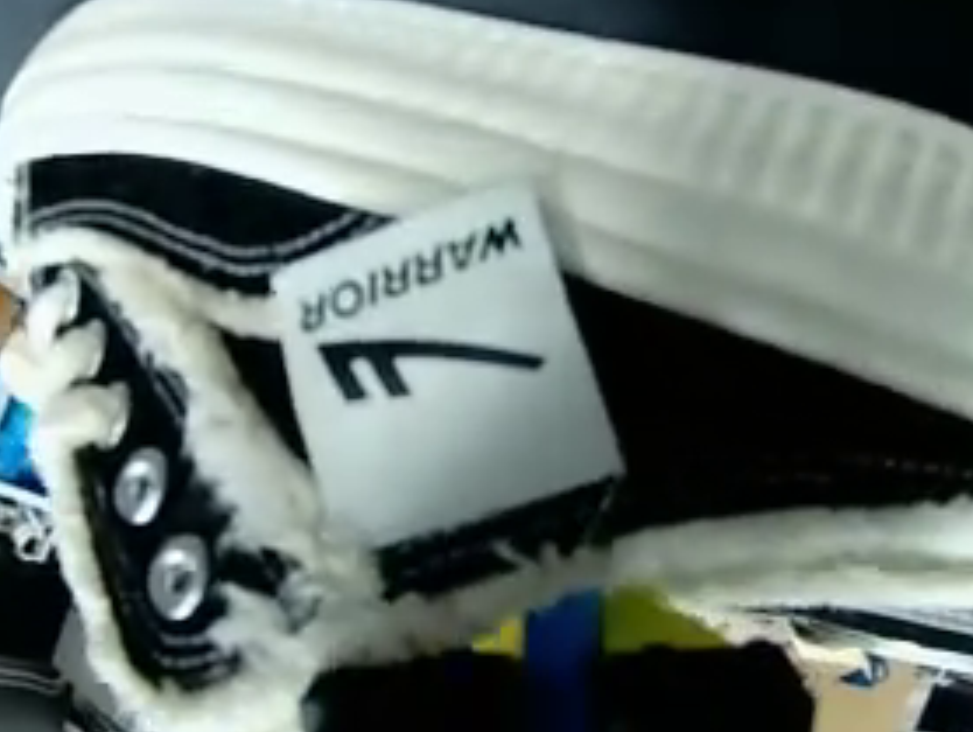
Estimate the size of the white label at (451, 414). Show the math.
Real size ≈ 3.6 cm
Edge pixels: (391, 224), (484, 517)
Size in pixels = √((484 - 391)² + (517 - 224)²) = 307 px
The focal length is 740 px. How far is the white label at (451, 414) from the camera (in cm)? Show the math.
Distance from the camera = focal length · real size / size in pixels = 740 · 3.6 / 307 = 8.7 cm
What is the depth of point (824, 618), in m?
1.16
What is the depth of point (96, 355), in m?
0.11
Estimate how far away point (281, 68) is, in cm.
9.9
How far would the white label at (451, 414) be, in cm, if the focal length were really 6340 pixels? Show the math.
Distance from the camera = focal length · real size / size in pixels = 6340 · 3.6 / 307 = 74.3 cm
